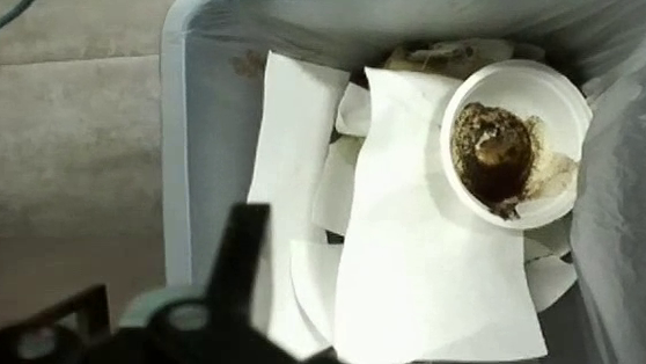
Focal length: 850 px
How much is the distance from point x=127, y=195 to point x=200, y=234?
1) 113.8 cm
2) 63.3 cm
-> 2) 63.3 cm
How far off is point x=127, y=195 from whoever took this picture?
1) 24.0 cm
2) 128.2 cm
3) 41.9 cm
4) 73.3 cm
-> 2) 128.2 cm
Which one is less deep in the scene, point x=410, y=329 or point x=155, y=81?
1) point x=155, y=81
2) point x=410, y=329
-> 2) point x=410, y=329
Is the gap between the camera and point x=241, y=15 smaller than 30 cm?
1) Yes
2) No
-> 2) No
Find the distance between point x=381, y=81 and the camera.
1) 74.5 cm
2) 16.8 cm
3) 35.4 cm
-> 1) 74.5 cm
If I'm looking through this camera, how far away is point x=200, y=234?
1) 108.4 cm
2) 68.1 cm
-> 2) 68.1 cm
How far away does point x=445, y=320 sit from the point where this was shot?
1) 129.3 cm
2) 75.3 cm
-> 2) 75.3 cm
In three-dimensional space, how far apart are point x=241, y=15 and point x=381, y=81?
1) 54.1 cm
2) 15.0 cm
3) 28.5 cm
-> 2) 15.0 cm
